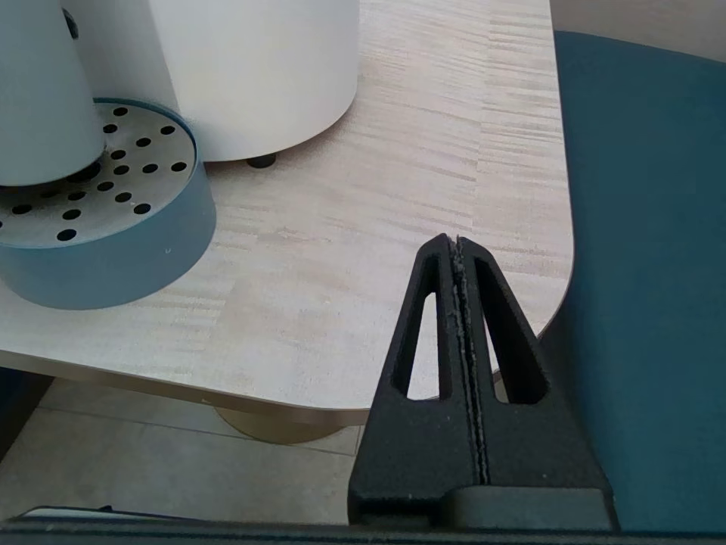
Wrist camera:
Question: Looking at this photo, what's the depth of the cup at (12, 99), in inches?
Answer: Roughly 8.4in.

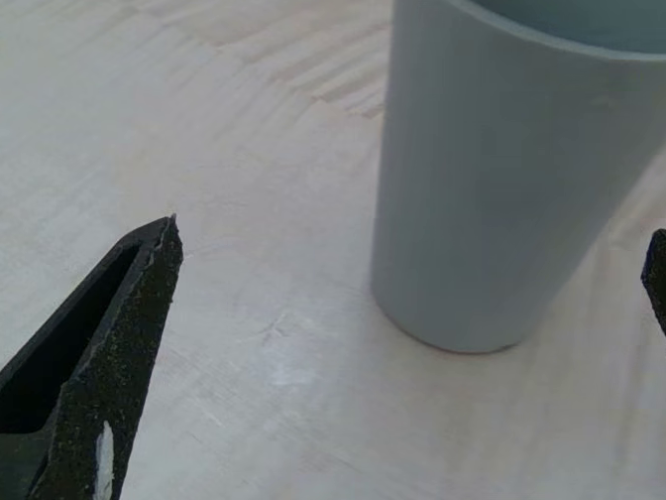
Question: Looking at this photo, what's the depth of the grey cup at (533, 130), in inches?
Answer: Roughly 5.4in.

